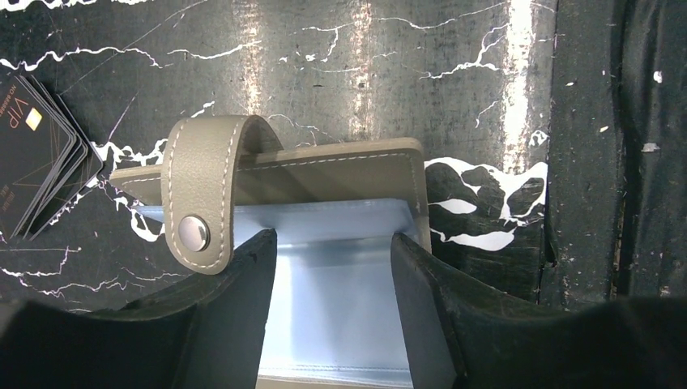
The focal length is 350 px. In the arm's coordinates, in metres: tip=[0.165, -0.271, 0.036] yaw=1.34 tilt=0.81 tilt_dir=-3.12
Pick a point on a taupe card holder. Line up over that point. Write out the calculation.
Taupe card holder: at (228, 168)
Going straight down, the gripper lands at: (334, 237)
Gap right in the image ≈ -0.012 m
Gap up in the image ≈ 0.031 m
Image right, in the arm's axes = (cos(yaw), sin(yaw)) = (cos(1.34), sin(1.34)) = (0.229, 0.973)
Image up, in the arm's axes = (-sin(yaw), cos(yaw)) = (-0.973, 0.229)
Move = gap right × image right + gap up × image up = -0.012 × (0.229, 0.973) + 0.031 × (-0.973, 0.229) = (-0.033, -0.005) m
New position = tip + move = (0.165, -0.271) + (-0.033, -0.005) = (0.132, -0.276) m
Distance to move = √((-0.033)² + (-0.005)²) = 0.033 m
Lined up before the move (within 0.02 m)? 0.033 ≥ 0.02, so no
